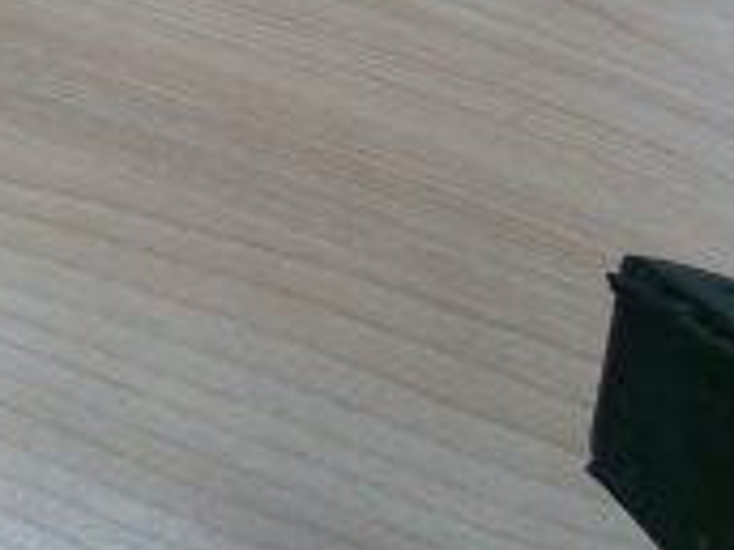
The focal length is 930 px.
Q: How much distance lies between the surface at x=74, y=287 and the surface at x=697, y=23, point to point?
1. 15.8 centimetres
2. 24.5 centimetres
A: 1
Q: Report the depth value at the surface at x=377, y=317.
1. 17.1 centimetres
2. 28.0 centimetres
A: 1
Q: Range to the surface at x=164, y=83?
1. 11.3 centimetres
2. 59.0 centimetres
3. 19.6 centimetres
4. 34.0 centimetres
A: 3
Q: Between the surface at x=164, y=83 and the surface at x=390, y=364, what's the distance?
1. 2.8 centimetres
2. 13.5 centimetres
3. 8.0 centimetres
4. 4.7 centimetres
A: 3
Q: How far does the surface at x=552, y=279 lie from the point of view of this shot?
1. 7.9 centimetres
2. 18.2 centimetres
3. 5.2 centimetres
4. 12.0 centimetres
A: 2
